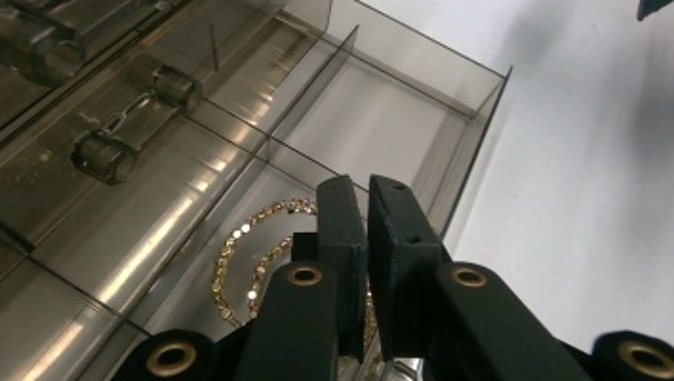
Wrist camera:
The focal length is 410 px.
[request] Distance of the point at (402, 338) relative to the point at (638, 23)? In cm, please.
[reply] 27.3 centimetres
[request] What distance separates the point at (204, 189) from the point at (250, 33)? In cm, please.
[reply] 5.8 centimetres
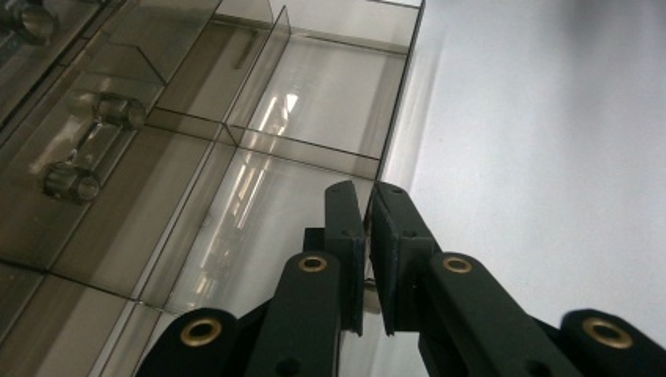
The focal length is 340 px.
[request] Distance of the point at (556, 170) relative to the point at (605, 151)? In cm, please.
[reply] 2.4 centimetres
[request] What distance separates the point at (192, 193) from the point at (574, 250)? In cm, please.
[reply] 15.6 centimetres
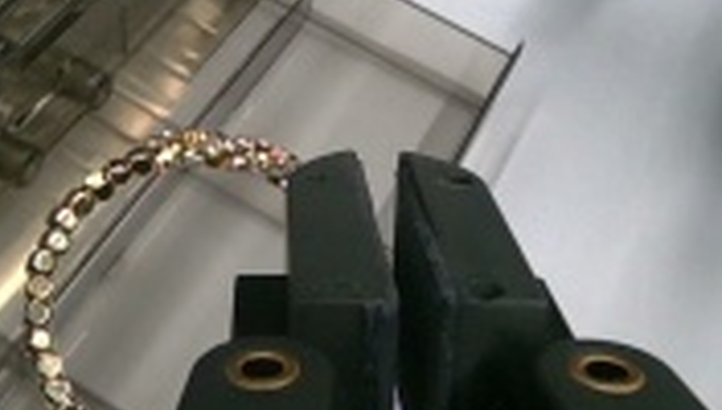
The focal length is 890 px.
[request] Distance of the point at (527, 88) relative to the point at (116, 313)? In cm, please.
[reply] 15.2 centimetres
[request] What distance separates the point at (248, 243) from the point at (137, 358)? In cm, please.
[reply] 4.4 centimetres
